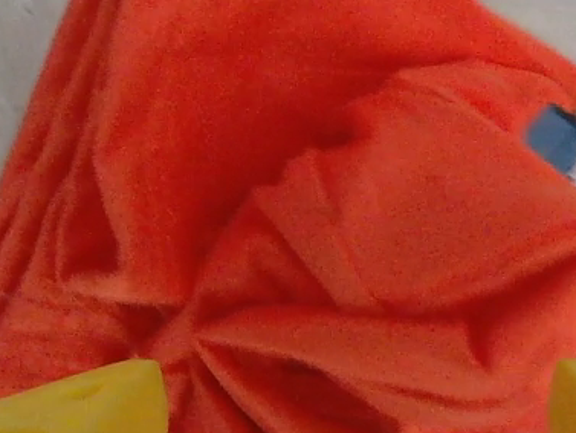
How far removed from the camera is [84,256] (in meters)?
0.145

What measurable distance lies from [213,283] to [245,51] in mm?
59

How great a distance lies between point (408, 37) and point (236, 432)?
118 mm

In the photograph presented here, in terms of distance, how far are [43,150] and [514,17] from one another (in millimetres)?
151

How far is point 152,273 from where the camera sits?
144mm

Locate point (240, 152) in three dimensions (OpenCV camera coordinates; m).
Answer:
(-0.012, -0.017, 0.159)

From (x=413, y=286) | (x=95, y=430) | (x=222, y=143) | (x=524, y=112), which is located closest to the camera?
(x=95, y=430)

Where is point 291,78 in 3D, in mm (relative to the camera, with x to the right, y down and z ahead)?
(1, -37, 160)

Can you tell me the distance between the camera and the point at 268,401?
0.153m

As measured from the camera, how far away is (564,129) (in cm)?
20.0

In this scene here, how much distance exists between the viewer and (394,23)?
17.0 cm

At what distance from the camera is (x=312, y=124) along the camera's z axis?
16.6 cm

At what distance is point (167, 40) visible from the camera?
0.140 meters

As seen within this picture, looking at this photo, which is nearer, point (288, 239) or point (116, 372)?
point (116, 372)

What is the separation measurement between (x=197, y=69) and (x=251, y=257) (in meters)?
0.048

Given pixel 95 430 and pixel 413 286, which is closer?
pixel 95 430

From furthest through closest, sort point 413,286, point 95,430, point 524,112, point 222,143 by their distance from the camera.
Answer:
point 524,112
point 222,143
point 413,286
point 95,430

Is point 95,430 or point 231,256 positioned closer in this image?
point 95,430

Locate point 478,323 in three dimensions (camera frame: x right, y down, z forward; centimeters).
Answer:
(4.2, 2.3, 12.9)

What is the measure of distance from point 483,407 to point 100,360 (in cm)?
9.4

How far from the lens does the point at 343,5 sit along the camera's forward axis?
16.2cm

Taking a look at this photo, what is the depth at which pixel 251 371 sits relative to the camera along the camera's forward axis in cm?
15.3
